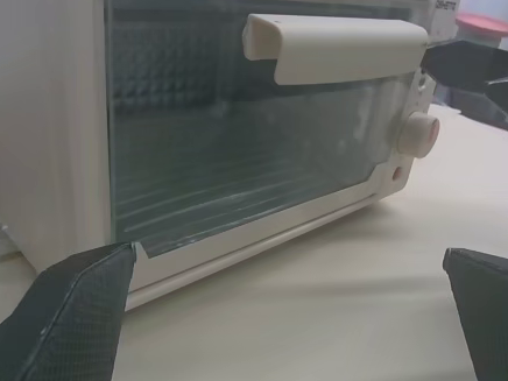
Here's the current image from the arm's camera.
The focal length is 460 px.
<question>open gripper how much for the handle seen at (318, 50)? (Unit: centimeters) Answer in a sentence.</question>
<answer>To grasp the handle seen at (318, 50), the gripper must open about 2.9 centimeters.</answer>
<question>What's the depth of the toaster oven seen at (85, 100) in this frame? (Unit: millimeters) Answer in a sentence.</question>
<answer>The distance between the lens and the toaster oven seen at (85, 100) is 165 millimeters.</answer>
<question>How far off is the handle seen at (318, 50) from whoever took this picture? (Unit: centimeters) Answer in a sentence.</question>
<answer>From the lens, the handle seen at (318, 50) is about 20.5 centimeters away.</answer>
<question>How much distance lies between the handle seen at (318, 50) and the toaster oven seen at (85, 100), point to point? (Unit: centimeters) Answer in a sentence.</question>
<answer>The vector from the handle seen at (318, 50) to the toaster oven seen at (85, 100) has a length of 10.3 centimeters.</answer>
